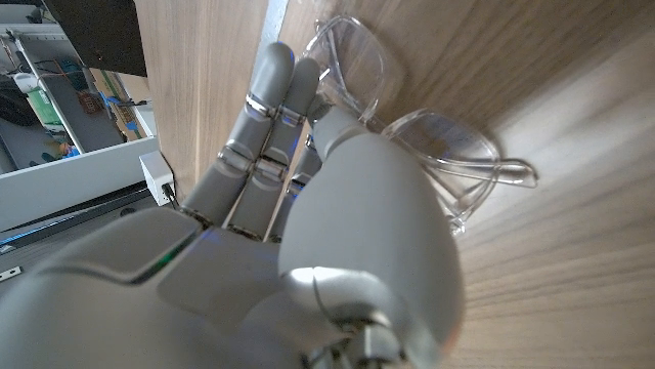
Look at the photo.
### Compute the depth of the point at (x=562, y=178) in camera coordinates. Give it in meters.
0.097 meters.

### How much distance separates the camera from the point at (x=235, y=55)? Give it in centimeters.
Maybe 20.6 centimeters.

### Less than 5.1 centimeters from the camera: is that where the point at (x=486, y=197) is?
No

